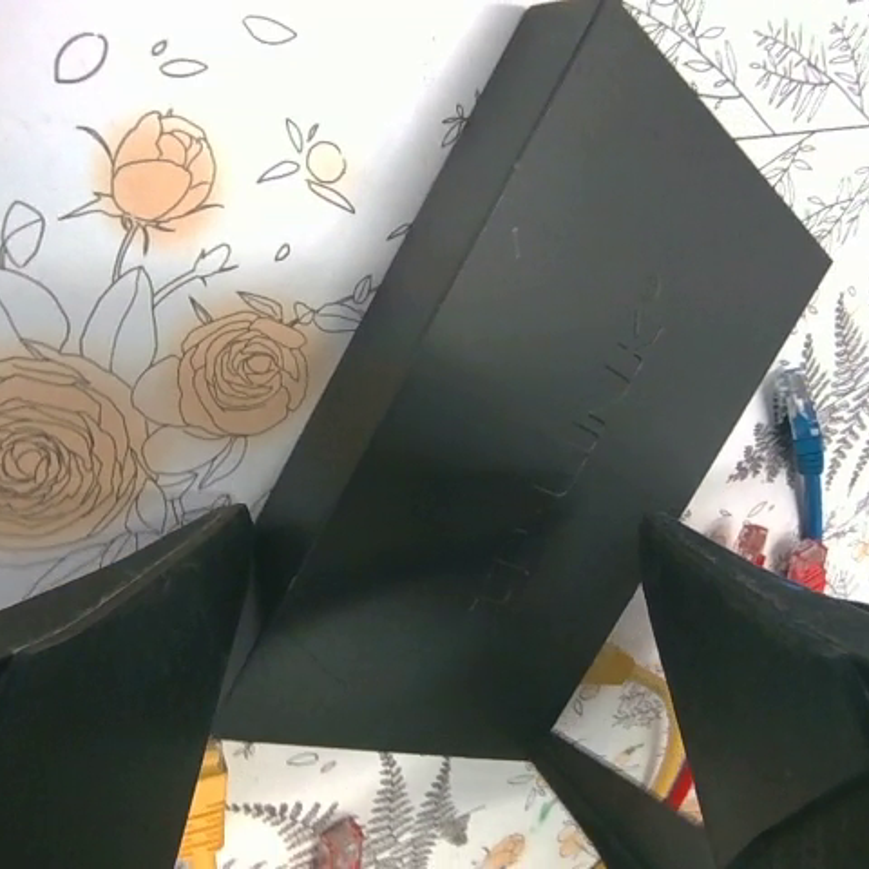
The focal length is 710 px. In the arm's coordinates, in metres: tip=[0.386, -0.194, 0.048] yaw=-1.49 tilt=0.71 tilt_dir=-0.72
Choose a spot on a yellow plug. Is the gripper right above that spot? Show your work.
Yellow plug: pixel (203, 837)
Going straight down, the gripper lands at: (442, 526)
Error right in the image ≈ -0.056 m
Error up in the image ≈ -0.073 m
Image right, in the arm's axes = (cos(yaw), sin(yaw)) = (cos(-1.49), sin(-1.49)) = (0.081, -0.997)
Image up, in the arm's axes = (-sin(yaw), cos(yaw)) = (0.997, 0.081)
Move = error right × image right + error up × image up = -0.056 × (0.081, -0.997) + (-0.073) × (0.997, 0.081) = (-0.077, 0.050) m
New position = tip + move = (0.386, -0.194) + (-0.077, 0.050) = (0.309, -0.144) m
Distance to move = √((-0.077)² + 0.050²) = 0.092 m
Lined up (within 0.02 m)? 0.092 ≥ 0.02, so no
